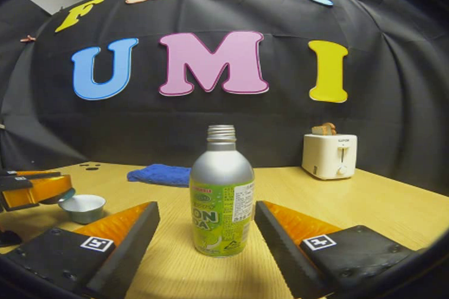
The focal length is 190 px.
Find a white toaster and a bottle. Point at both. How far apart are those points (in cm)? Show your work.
White toaster: at (330, 151), depth ≈ 47.5 cm
Bottle: at (221, 176), depth ≈ 16.8 cm
Gap across the image ≈ 35.9 cm
Depth gap = 47.5 - 16.8 = 30.7 cm
Distance = √(gap across the image² + depth gap²) = √(35.9² + 30.7²) = 47.2 cm
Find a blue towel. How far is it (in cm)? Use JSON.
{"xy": [159, 174], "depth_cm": 54.5}
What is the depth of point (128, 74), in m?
0.604
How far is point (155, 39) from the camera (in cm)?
59.2
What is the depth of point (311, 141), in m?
0.574
